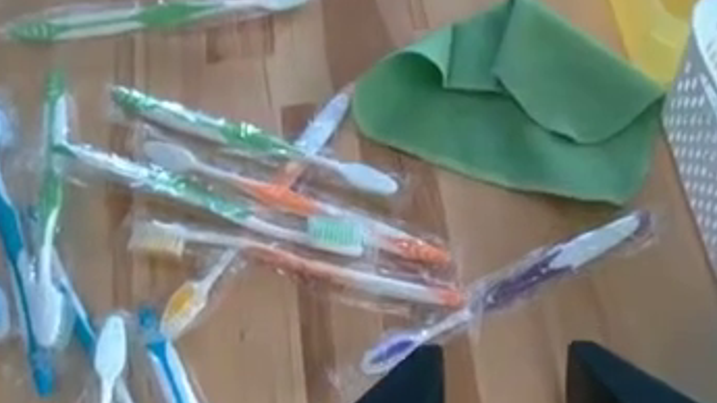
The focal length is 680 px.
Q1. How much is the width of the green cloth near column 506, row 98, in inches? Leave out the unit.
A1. 6.3

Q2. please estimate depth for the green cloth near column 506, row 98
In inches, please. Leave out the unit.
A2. 16.1

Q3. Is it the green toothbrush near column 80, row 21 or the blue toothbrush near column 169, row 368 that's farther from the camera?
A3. green toothbrush

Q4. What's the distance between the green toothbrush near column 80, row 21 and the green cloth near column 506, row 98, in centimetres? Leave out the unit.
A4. 27.1

